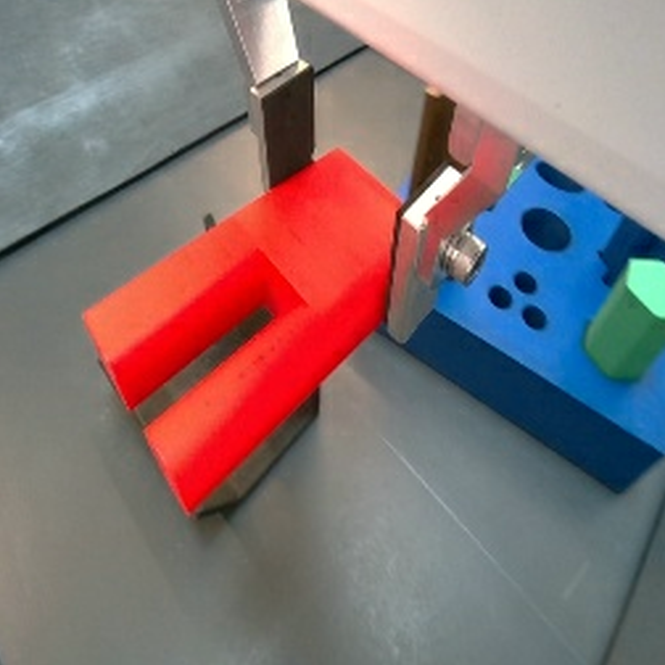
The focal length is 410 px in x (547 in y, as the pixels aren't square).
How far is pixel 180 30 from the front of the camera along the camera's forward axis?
0.457 meters

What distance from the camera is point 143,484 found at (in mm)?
283

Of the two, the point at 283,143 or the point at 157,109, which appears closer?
the point at 283,143

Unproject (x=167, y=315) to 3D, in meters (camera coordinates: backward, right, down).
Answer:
(-0.123, -0.050, -0.004)

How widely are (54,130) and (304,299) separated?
396 millimetres

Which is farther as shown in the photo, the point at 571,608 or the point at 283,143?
the point at 571,608

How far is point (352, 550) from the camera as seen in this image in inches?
10.65

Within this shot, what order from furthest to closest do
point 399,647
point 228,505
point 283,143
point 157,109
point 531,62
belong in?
point 157,109
point 228,505
point 399,647
point 283,143
point 531,62

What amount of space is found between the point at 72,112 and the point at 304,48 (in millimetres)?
288

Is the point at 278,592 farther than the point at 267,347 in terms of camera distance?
Yes

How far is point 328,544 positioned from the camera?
0.271 meters

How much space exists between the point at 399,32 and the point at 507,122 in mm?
25

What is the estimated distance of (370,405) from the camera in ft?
1.058

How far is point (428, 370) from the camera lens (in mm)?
341

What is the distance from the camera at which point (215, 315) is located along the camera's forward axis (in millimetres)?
133

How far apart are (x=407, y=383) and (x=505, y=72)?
10.90 inches

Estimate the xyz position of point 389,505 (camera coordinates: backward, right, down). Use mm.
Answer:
(-286, 39, 90)

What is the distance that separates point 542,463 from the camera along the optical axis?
30.7cm

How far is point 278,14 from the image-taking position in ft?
0.440

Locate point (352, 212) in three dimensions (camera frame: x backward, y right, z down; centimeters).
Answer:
(-15.1, 0.7, -3.3)

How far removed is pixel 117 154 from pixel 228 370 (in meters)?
0.387

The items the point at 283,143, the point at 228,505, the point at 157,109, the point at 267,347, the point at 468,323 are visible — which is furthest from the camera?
the point at 157,109

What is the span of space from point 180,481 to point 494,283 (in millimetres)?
277
